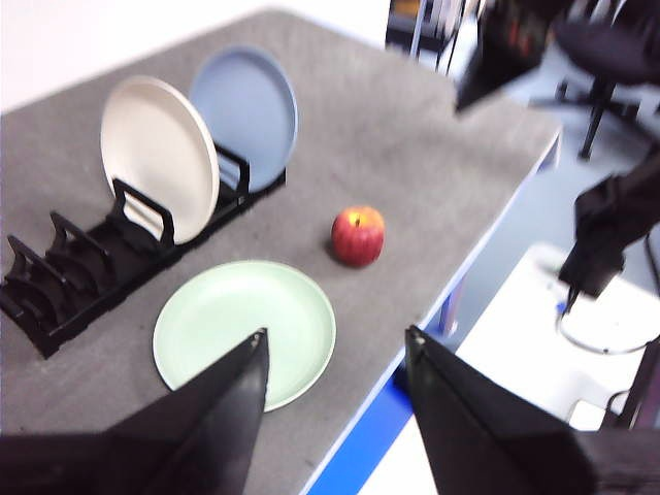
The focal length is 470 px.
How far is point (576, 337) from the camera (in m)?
0.588
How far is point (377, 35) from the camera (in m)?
1.644
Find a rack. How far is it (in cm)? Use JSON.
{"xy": [56, 293], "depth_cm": 53.6}
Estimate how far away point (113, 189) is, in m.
0.619
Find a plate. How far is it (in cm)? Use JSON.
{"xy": [232, 299], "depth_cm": 57.2}
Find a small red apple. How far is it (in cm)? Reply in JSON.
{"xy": [358, 227], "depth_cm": 59.8}
